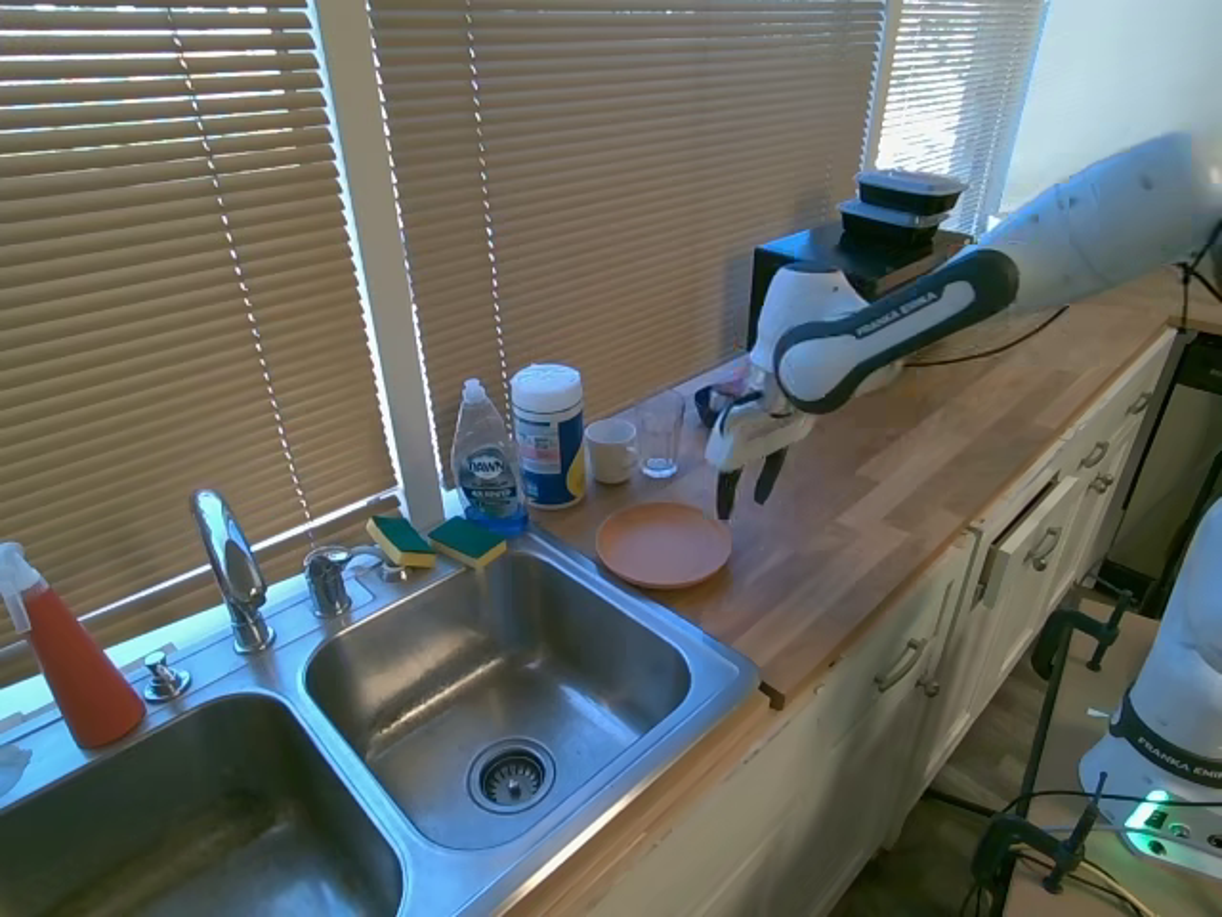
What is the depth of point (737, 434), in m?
0.93
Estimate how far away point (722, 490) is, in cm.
101.8
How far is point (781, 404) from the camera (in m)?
0.95
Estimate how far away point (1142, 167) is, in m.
0.64
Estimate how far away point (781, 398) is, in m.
0.94
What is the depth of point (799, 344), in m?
0.81
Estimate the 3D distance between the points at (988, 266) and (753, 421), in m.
0.32
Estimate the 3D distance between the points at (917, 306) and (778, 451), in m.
0.35
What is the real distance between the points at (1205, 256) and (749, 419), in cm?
45.7
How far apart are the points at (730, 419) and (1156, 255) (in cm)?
44.1
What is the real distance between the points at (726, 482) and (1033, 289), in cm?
42.9
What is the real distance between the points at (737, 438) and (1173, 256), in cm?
45.4
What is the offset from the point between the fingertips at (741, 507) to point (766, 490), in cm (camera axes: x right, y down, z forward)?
3.7, -2.4, 1.3
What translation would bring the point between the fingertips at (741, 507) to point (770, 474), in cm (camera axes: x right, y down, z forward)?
4.0, -4.5, 0.1
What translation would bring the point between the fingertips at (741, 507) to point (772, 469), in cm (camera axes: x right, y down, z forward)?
4.2, -5.3, -0.4
